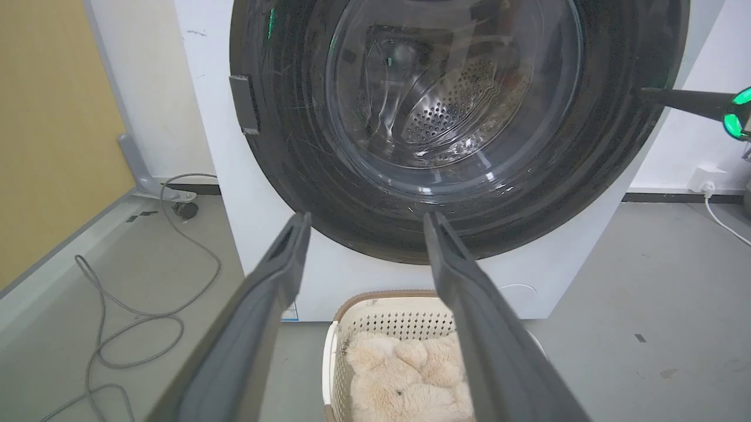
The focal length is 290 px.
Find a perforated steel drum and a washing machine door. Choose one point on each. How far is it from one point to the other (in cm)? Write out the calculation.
Perforated steel drum: pixel (445, 111), depth ≈ 41.2 cm
Washing machine door: pixel (329, 193), depth ≈ 39.5 cm
Gap across the image ≈ 20.3 cm
Depth gap = 41.2 - 39.5 = 1.7 cm
Distance = √(gap across the image² + depth gap²) = √(20.3² + 1.7²) = 20.4 cm
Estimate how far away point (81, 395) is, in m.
0.48
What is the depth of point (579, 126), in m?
0.37
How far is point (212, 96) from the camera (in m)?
0.34
